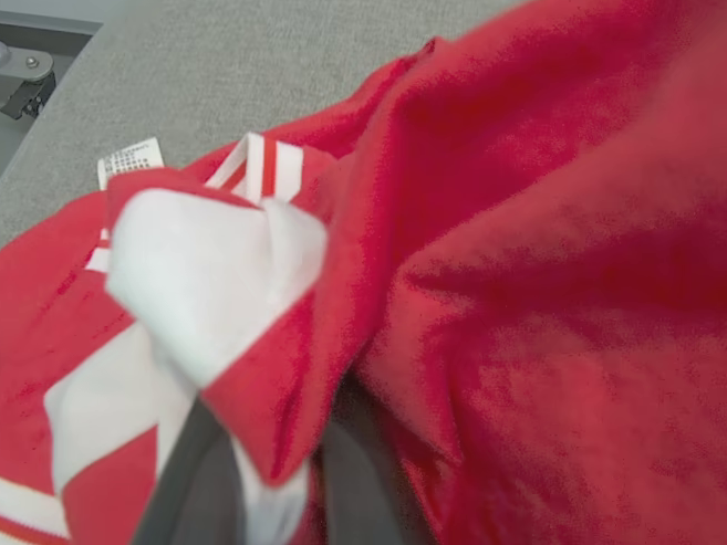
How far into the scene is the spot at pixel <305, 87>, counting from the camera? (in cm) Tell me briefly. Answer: From the viewpoint of this photo, the spot at pixel <305, 87> is 22.6 centimetres away.
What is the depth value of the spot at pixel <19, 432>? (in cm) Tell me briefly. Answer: The distance between the lens and the spot at pixel <19, 432> is 12.9 centimetres.
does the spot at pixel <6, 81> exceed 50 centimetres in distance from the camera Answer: yes
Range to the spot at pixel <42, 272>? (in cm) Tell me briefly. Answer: The spot at pixel <42, 272> is at a depth of 15.7 centimetres.
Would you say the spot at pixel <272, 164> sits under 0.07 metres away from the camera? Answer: no
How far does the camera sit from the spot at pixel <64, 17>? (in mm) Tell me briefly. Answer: Along the camera's viewing axis, the spot at pixel <64, 17> is 646 millimetres out.
